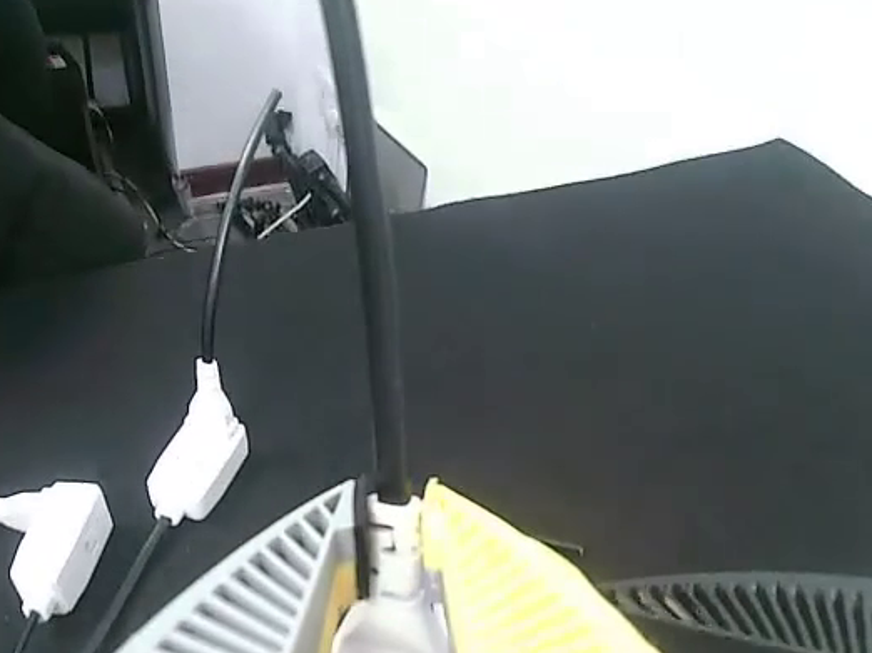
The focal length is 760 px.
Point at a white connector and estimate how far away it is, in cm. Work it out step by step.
Location: (206, 453)
Opposite edges: (173, 523), (226, 397)
Size in the image = √((226 − 173)² + (523 − 397)²) = 137 px
Real size ≈ 6.1 cm
Depth = focal length × real size / size in the image = 760 × 6.1 / 137 = 33.8 cm
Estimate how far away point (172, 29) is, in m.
1.413
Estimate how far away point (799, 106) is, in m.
0.677
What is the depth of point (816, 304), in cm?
53.4
